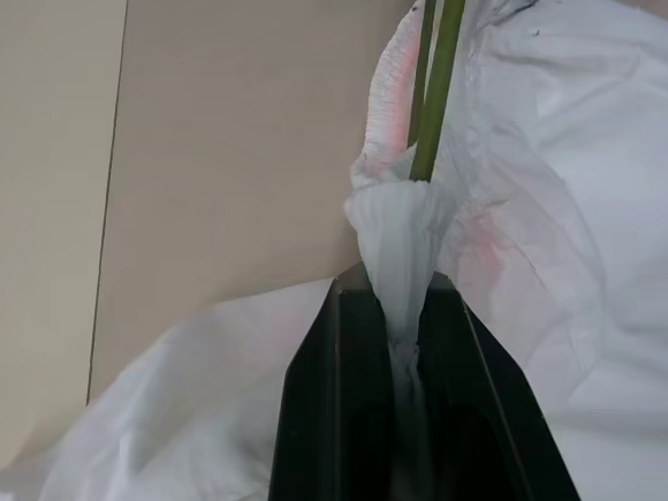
[request] Given 5.1 cm, is the shorts at 405,274 nearer the camera than that? Write 1 for yes and 0 for no.
[reply] 0
[request] Which one is more distant from the lens: the spot at pixel 100,202 or the spot at pixel 615,42?
[reply] Of the spot at pixel 100,202 and the spot at pixel 615,42, the more distant from the viewpoint is the spot at pixel 100,202.
[request] how far away is the shorts at 405,274 from the spot at pixel 411,460
No need to be exact.
[reply] The straight-line distance between the spot at pixel 411,460 and the shorts at 405,274 is 3 cm.
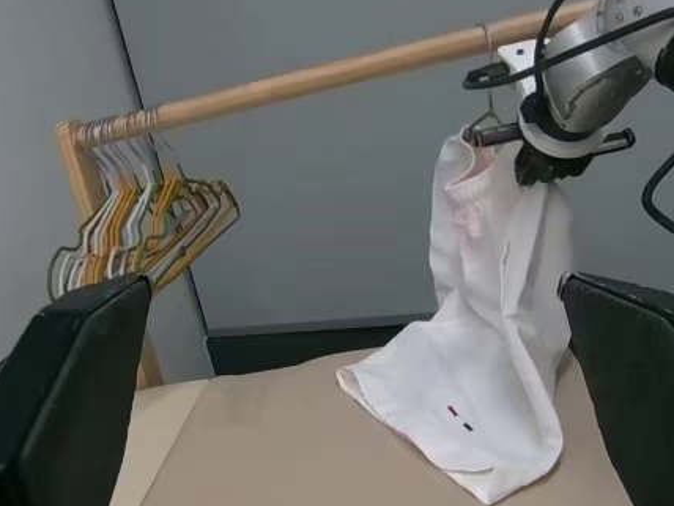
[request] Given 100 cm, is the wooden rail at 421,57 nearer the camera than that? Write 1 for yes and 0 for no.
[reply] 1
[request] Which one is more distant from the lens: the spot at pixel 230,427 or the spot at pixel 203,232?
[reply] Of the spot at pixel 230,427 and the spot at pixel 203,232, the more distant from the viewpoint is the spot at pixel 203,232.
[request] how far away is the shorts at 493,338 from the wooden rail at 421,57
No need to be exact.
[reply] The straight-line distance between the wooden rail at 421,57 and the shorts at 493,338 is 28 cm.
